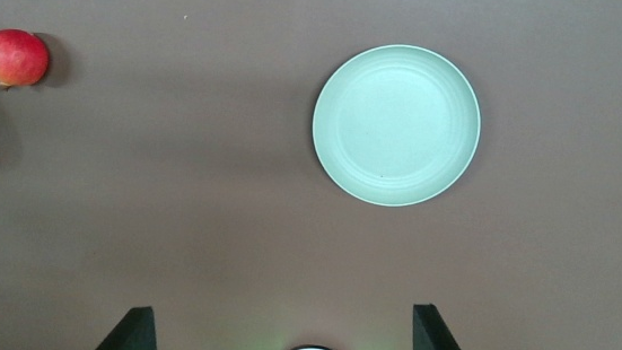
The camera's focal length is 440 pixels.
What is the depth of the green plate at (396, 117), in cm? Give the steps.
Physical size ≈ 22.7 cm
Edge pixels: (313, 125), (479, 125)
Size in pixels = 479 - 313 = 166 px
Distance from the camera = focal length × physical size / size in pixels = 440 × 22.7 / 166 = 60.2 cm
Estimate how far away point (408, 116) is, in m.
0.609
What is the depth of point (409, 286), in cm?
69.1
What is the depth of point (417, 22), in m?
0.578
